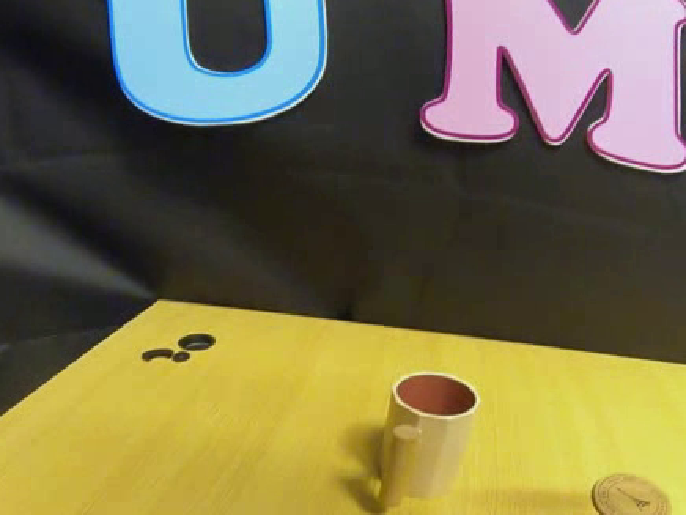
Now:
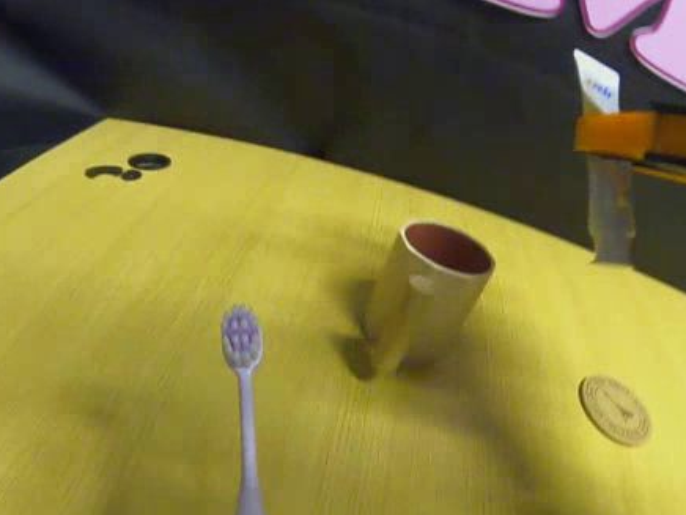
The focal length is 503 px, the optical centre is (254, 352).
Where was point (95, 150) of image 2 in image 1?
[149, 333]
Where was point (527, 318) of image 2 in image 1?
[541, 434]
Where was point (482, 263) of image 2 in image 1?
[466, 403]
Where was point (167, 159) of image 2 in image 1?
[212, 339]
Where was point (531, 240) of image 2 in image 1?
[550, 359]
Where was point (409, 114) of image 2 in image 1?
[412, 266]
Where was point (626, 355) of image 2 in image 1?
[646, 446]
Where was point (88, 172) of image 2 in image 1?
[145, 355]
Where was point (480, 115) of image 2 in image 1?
[473, 254]
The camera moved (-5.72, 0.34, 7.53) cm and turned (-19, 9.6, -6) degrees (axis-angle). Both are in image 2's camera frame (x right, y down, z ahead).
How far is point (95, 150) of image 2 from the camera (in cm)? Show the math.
Match in image 1: (149, 333)
Lens distortion: too large to triangulate
Depth by eye ≈ 59.5 cm
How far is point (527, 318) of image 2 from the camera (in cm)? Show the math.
Match in image 1: (541, 434)
Lens distortion: too large to triangulate
Depth by eye ≈ 46.4 cm
